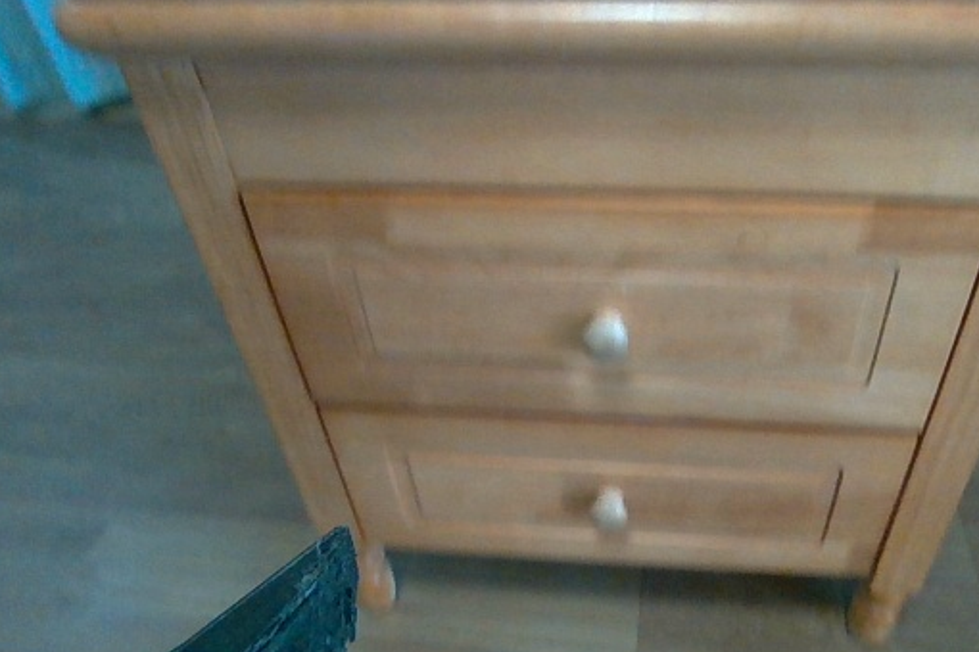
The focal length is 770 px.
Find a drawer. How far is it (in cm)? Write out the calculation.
Pixel: (663, 307)
Edge pixels: (275, 293), (958, 319)
Apparent size = sqrt((958 - 275)**2 + (319 - 293)**2) = 683 px
Physical size ~ 36.5 cm
Distance = focal length * physical size / apparent size = 770 * 36.5 / 683 = 41.1 cm
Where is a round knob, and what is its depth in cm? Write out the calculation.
Pixel: (607, 338)
Edge pixels: (606, 309), (606, 359)
Apparent size = 359 - 309 = 50 px
Physical size ~ 2.8 cm
Distance = focal length * physical size / apparent size = 770 * 2.8 / 50 = 43.1 cm
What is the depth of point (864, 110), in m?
0.33
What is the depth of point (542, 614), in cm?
65.4
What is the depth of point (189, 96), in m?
0.35
